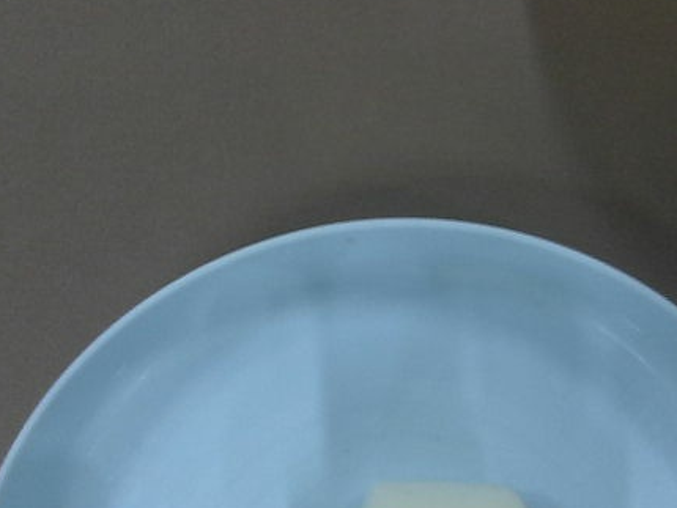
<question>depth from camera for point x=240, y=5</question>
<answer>17.2 cm</answer>
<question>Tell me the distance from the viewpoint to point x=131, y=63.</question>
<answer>17.3 cm</answer>
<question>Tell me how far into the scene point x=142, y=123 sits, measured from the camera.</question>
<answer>17.3 cm</answer>
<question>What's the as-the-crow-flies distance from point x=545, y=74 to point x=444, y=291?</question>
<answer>5.6 cm</answer>
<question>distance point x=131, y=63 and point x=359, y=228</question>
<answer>6.9 cm</answer>
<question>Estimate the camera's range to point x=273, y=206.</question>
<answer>17.2 cm</answer>
